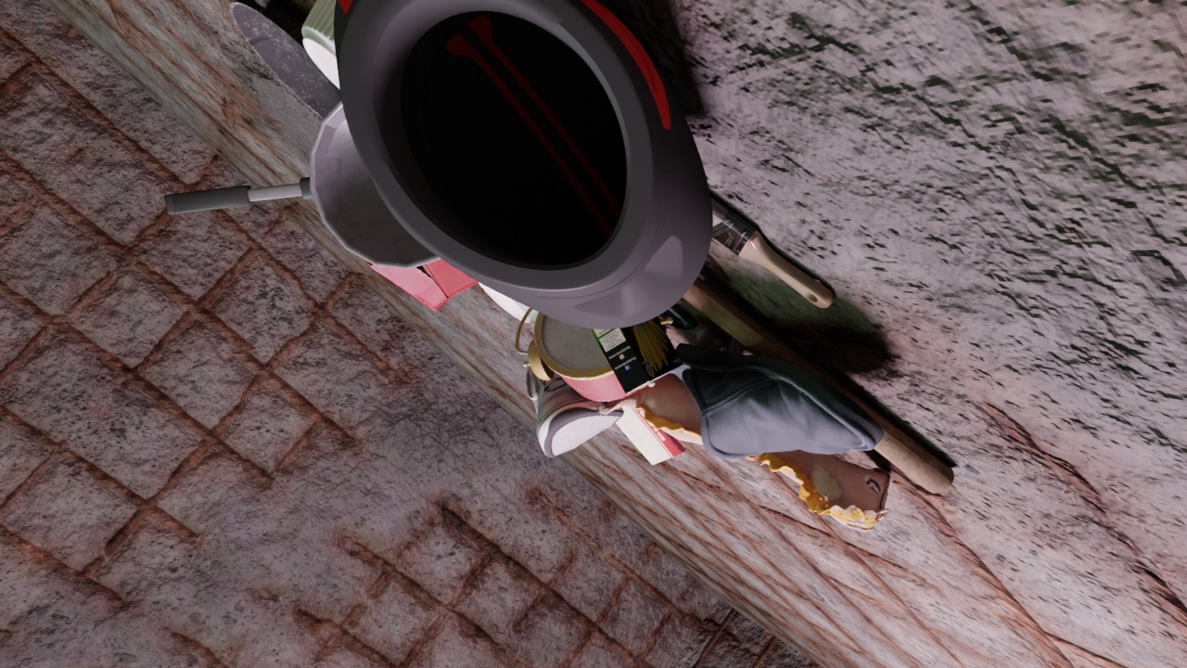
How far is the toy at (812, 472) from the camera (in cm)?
83.6
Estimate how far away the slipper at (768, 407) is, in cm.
71.9
